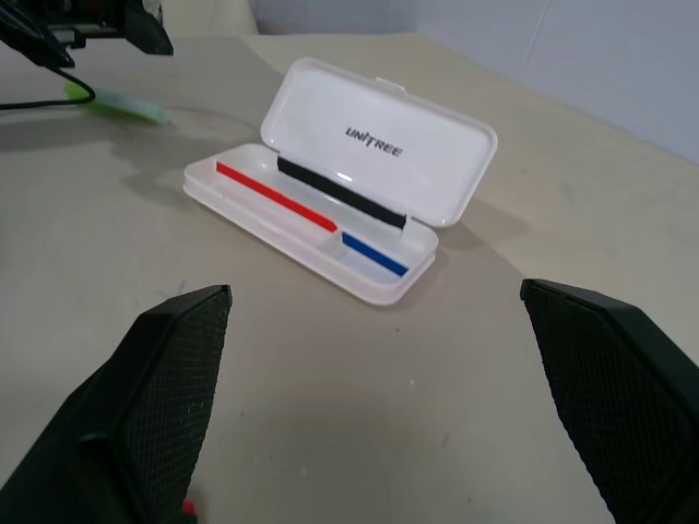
(1) farther from camera: the green marker at (x=115, y=100) or the spot at (x=299, y=127)? Use a full sentence.
Solution: Of the green marker at (x=115, y=100) and the spot at (x=299, y=127), the more distant from the viewpoint is the green marker at (x=115, y=100).
(2) Is the spot at (x=513, y=215) more distant from the camera than 200 mm? True or false?
Solution: true
(3) Estimate the distance that separates the green marker at (x=115, y=100) and the spot at (x=453, y=163). Use a full sentence.
Solution: Between the green marker at (x=115, y=100) and the spot at (x=453, y=163), the distance is 347 mm.
(4) From this vantage point, how far off is the spot at (x=677, y=355)? Use a full sentence.
Solution: Seen from the camera, the spot at (x=677, y=355) lies at a depth of 64 mm.
